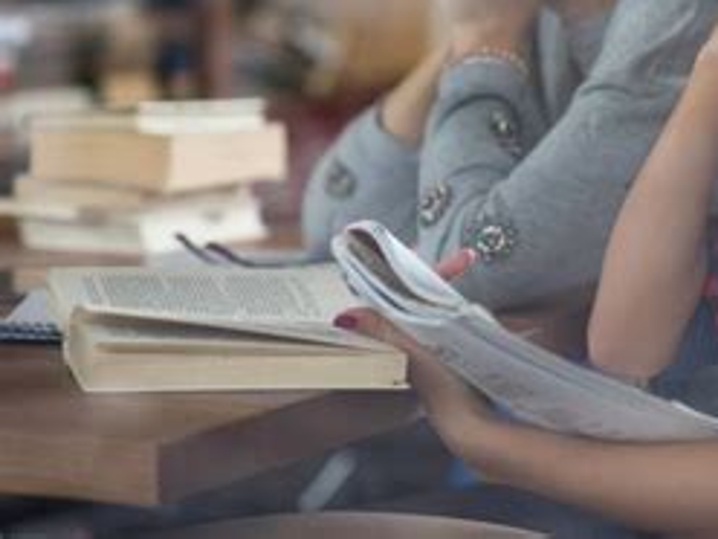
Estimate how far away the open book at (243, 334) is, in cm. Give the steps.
Edge pixels: (62, 354), (398, 351)
Real size ≈ 22.5 cm
Apparent size = sqrt((398 - 62)^2 + (354 - 351)^2) = 336 px
Focal length ≈ 4290 px
Depth = focal length * real size / apparent size = 4290 * 22.5 / 336 = 287.3 cm
